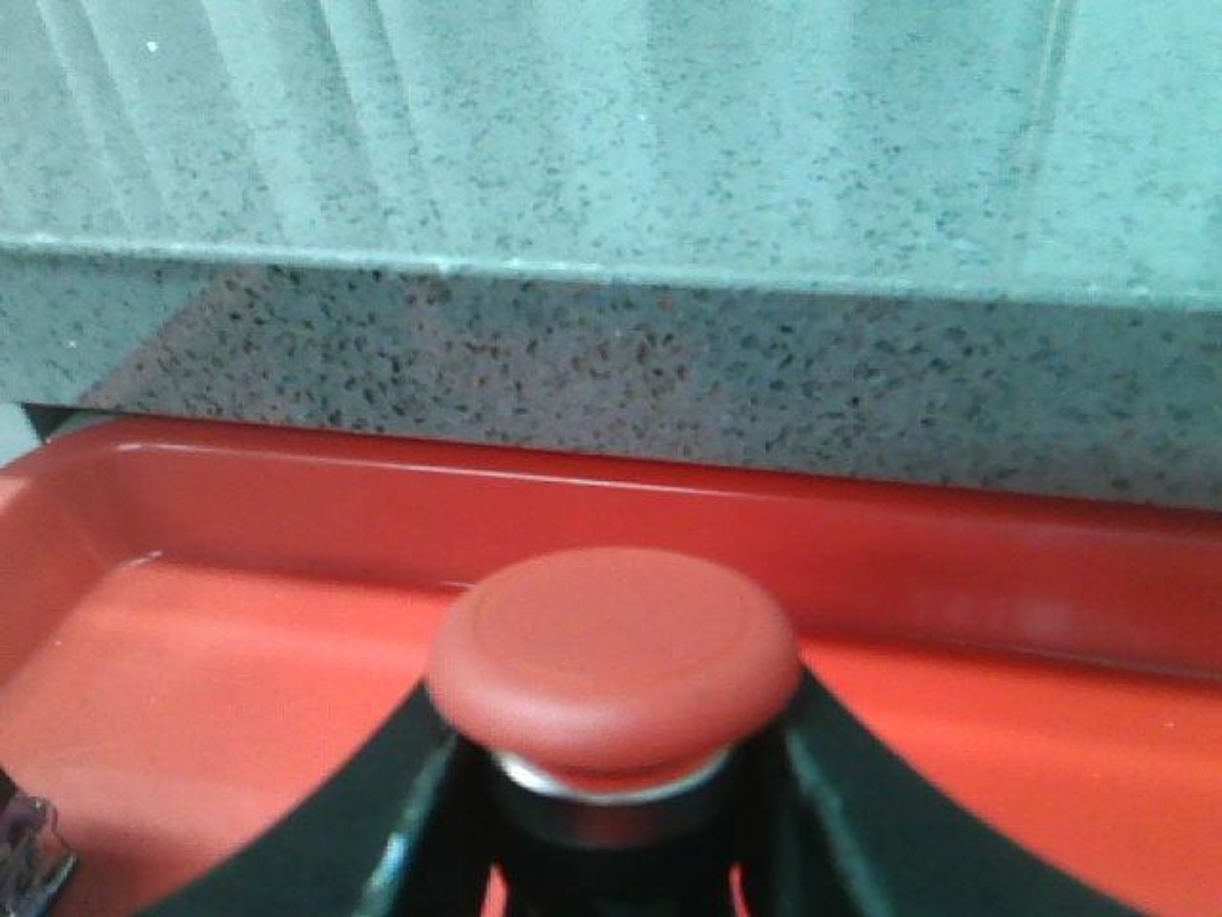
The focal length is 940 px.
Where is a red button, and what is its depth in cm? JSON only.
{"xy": [600, 663], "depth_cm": 8.5}
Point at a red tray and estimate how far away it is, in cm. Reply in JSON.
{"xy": [226, 593], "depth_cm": 23.0}
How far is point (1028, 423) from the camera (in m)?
0.153
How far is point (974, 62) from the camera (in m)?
0.231
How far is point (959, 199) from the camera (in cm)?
16.9
